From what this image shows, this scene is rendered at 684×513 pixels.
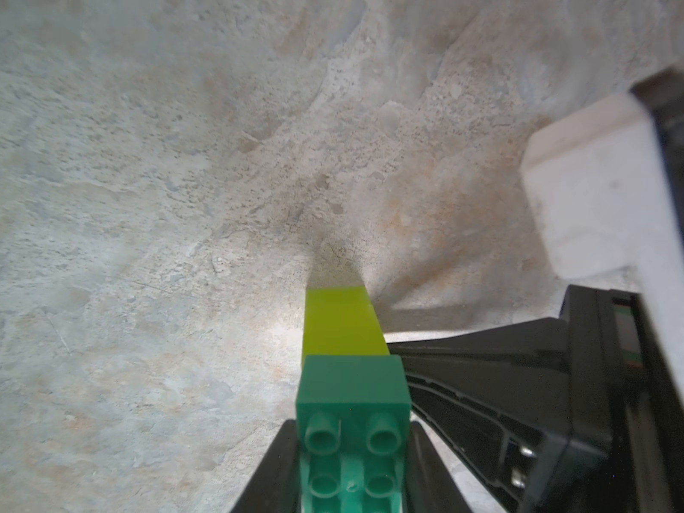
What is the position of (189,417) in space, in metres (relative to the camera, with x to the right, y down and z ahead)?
(-0.088, 0.087, 0.166)

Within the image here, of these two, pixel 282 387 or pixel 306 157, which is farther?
pixel 282 387

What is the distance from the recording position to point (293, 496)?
6.0cm

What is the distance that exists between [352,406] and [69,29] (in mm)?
148

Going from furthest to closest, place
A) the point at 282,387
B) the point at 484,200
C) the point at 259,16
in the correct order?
1. the point at 282,387
2. the point at 484,200
3. the point at 259,16

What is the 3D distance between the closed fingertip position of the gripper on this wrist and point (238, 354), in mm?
87

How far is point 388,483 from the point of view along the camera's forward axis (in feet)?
0.242

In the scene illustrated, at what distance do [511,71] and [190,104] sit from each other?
0.129m

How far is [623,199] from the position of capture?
0.048 meters

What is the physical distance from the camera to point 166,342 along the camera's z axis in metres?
0.149

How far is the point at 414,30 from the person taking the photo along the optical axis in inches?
4.45

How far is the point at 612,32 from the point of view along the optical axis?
115 mm

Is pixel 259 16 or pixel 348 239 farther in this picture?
pixel 348 239

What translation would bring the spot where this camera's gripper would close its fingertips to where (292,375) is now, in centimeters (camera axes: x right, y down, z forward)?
(-3.3, 1.0, 7.0)

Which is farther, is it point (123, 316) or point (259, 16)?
point (123, 316)

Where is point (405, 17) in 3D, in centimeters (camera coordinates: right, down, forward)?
(2.4, -8.4, 11.2)

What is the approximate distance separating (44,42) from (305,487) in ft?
0.521

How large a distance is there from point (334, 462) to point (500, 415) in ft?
0.193

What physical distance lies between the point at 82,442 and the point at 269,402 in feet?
0.348

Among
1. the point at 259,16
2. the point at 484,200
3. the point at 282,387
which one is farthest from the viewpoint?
the point at 282,387

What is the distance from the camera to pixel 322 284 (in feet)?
0.476

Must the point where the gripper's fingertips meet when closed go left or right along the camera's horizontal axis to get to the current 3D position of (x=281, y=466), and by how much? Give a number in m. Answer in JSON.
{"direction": "left", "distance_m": 0.019}

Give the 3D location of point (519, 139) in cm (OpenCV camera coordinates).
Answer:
(8.1, -4.9, 12.8)

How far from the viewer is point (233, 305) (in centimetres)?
14.6

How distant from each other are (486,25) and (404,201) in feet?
0.229

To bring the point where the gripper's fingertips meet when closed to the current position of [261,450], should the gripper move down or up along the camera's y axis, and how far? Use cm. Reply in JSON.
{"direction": "down", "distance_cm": 6.1}

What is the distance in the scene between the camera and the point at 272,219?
0.133 m
